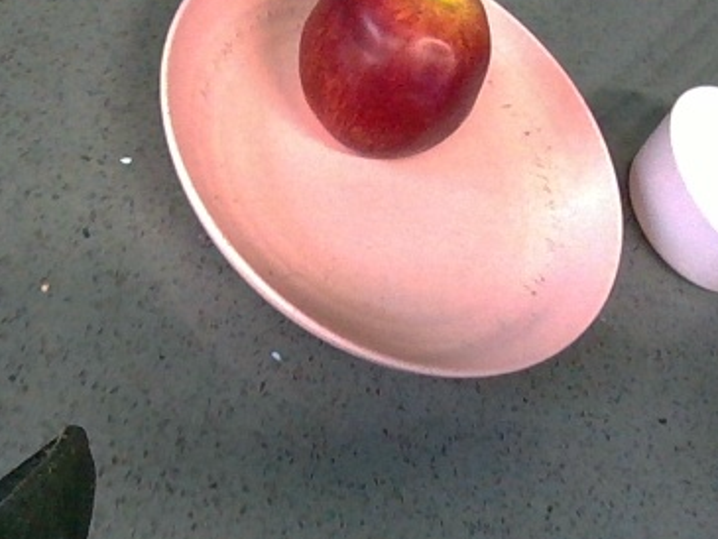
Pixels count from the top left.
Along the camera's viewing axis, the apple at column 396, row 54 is 308 millimetres out.
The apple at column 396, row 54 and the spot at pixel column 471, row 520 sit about 181 millimetres from each other.
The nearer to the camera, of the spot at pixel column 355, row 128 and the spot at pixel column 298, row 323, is the spot at pixel column 298, row 323.
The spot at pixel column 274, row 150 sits 333 millimetres from the camera.
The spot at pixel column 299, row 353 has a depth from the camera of 296 millimetres.
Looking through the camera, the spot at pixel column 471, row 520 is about 295 millimetres away.
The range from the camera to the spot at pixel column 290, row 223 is 319 millimetres.
